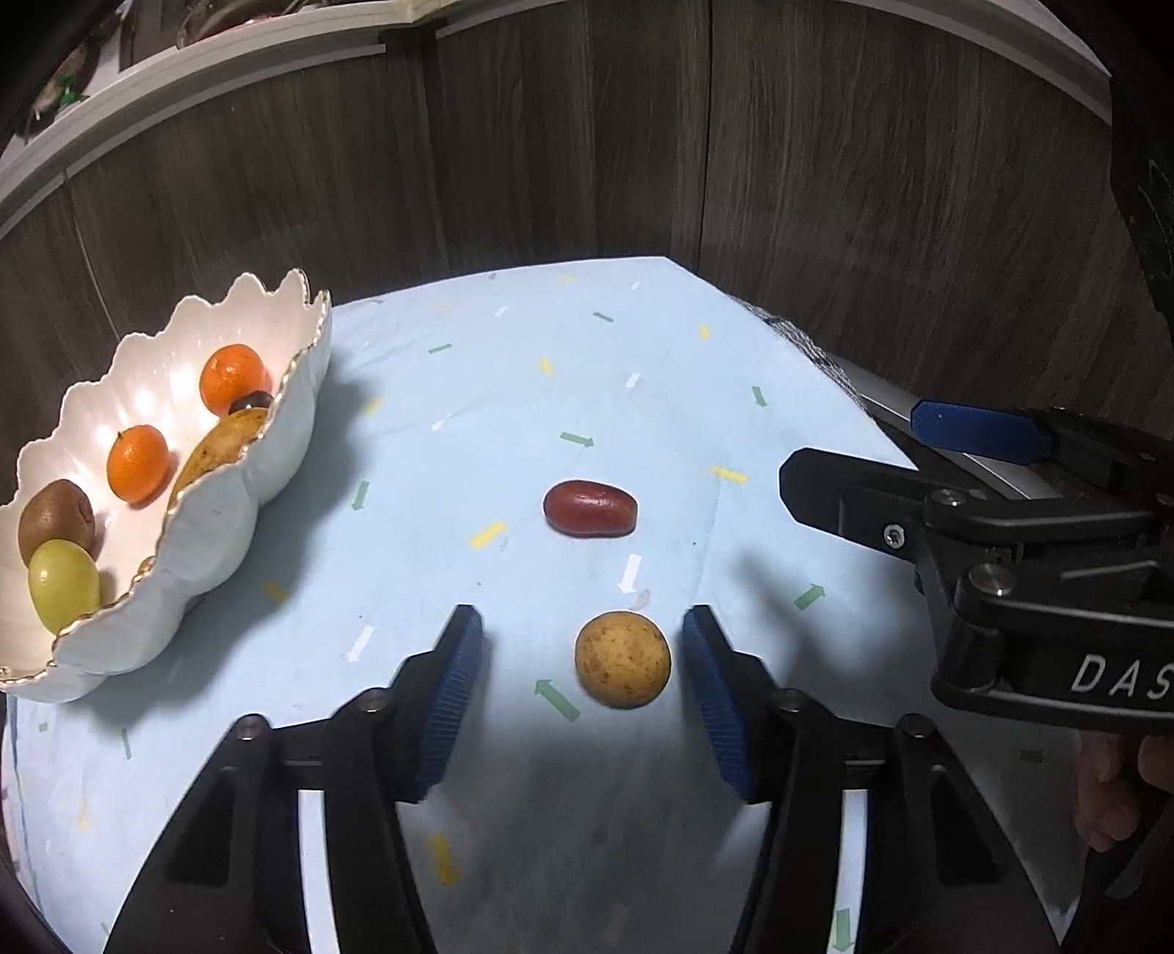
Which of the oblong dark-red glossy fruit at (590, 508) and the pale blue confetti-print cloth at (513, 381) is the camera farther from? the pale blue confetti-print cloth
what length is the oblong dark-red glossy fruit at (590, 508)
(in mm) 34 millimetres
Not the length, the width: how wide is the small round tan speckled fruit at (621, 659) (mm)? 26 millimetres
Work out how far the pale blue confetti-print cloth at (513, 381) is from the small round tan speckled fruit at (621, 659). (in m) 0.162 metres
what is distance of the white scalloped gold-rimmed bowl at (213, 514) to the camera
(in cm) 10.5 centimetres
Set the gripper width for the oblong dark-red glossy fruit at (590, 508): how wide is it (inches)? 0.8 inches
